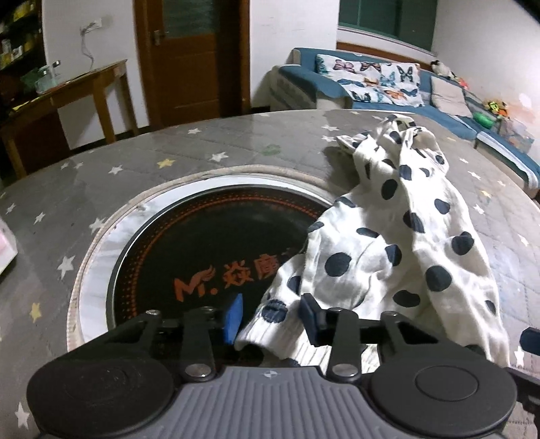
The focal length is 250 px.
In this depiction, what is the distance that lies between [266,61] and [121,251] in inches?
82.97

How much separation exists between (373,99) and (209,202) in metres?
1.980

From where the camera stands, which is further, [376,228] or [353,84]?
[353,84]

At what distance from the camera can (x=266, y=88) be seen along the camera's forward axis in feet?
6.515

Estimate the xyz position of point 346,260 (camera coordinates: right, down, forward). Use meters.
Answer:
(0.057, 0.030, 0.181)

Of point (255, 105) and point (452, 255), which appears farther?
point (255, 105)

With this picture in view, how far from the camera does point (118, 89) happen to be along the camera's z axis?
5.119ft

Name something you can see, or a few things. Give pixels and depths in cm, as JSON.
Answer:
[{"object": "worktop", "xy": [135, 175], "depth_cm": 30.5}]

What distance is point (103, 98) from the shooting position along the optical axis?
99.7cm

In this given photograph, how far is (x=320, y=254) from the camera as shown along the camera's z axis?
18.7 centimetres

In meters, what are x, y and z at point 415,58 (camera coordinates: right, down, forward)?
(1.883, -2.164, 2.387)

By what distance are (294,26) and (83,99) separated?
5.997 ft

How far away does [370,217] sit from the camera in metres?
0.237

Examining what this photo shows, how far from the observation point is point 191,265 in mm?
205

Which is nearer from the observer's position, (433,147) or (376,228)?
(376,228)

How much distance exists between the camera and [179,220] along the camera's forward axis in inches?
9.63

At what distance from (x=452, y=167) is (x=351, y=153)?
0.209m

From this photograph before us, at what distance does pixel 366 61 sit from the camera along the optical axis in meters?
1.803
